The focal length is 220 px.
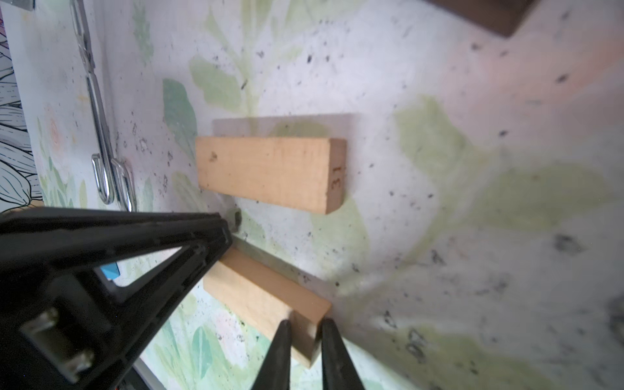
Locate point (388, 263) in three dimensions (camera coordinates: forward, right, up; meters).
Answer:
(0.082, 0.031, -0.020)

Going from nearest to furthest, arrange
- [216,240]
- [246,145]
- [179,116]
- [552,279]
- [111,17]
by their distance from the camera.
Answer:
1. [552,279]
2. [246,145]
3. [216,240]
4. [179,116]
5. [111,17]

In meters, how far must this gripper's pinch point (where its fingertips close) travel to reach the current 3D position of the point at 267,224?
0.049

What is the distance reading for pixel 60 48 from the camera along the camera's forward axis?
0.743 ft

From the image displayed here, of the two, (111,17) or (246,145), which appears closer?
(246,145)

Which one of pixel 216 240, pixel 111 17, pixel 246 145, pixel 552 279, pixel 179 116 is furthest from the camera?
pixel 111 17

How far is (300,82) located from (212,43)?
59 mm

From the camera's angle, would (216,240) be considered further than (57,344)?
Yes

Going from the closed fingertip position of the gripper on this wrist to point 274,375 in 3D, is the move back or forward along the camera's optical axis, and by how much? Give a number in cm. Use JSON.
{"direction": "back", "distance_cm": 3.1}

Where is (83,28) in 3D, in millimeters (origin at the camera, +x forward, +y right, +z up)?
(163, -165, 124)

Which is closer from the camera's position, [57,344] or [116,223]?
[57,344]

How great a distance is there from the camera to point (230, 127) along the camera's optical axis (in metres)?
0.115

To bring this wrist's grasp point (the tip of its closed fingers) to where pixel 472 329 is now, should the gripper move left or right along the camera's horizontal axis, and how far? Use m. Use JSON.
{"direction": "right", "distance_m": 0.055}

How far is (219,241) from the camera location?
11.3 cm

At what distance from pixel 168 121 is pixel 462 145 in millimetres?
162

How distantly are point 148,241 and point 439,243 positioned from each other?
0.110m

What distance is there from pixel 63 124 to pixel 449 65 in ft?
1.301

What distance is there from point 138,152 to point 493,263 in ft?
0.739

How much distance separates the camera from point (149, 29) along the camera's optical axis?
0.450 feet

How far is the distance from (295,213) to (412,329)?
0.063 m

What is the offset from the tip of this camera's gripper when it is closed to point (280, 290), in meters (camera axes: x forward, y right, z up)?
(0.008, -0.011, 0.014)

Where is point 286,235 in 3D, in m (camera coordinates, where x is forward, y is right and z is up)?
(0.107, -0.009, -0.013)

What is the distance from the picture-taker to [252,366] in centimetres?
14.2

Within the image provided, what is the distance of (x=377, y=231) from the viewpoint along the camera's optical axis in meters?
0.082

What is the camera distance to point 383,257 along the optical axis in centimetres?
8.3

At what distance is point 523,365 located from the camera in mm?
66

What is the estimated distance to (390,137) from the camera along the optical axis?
0.074 meters
